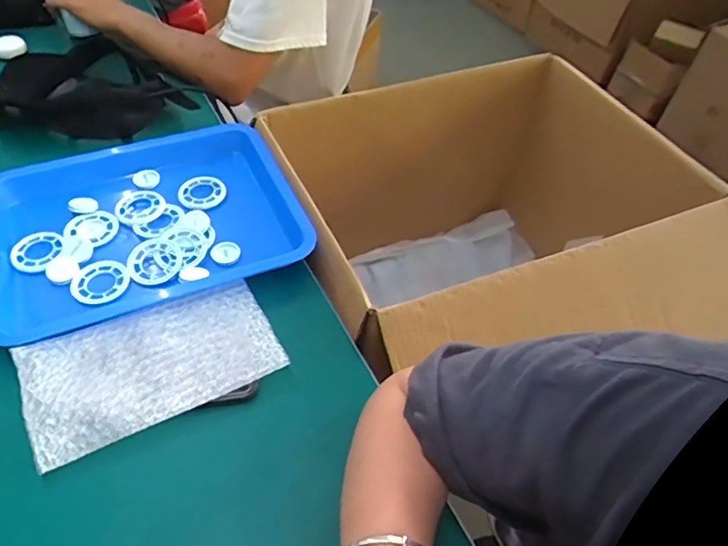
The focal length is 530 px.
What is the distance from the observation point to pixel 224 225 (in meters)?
0.614

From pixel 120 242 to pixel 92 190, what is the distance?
0.126 m

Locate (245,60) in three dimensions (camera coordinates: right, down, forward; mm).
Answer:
(-170, -303, 764)

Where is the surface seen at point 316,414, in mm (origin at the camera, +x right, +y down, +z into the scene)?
(-43, 129, 476)

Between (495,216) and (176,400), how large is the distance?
0.783m

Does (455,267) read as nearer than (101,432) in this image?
No

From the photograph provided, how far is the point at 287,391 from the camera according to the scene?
0.480m

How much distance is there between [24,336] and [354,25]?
27.19 inches

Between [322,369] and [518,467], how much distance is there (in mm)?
239

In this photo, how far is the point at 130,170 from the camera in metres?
0.677

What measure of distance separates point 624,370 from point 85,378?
1.374ft

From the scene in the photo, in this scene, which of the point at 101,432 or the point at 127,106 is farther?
the point at 127,106

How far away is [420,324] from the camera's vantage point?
0.522 meters

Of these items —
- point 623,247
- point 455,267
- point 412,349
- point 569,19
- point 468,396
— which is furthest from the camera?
point 569,19

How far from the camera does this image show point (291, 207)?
599mm

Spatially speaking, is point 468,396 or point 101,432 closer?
point 468,396

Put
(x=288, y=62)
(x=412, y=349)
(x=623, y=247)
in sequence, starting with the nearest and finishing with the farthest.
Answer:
1. (x=412, y=349)
2. (x=623, y=247)
3. (x=288, y=62)

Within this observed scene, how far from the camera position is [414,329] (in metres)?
0.520

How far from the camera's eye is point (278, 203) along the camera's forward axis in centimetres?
62.0

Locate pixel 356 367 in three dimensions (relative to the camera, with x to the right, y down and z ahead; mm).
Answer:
(-7, 91, 502)

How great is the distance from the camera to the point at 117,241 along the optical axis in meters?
0.580

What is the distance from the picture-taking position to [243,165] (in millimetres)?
680

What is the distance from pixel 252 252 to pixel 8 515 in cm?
32.0
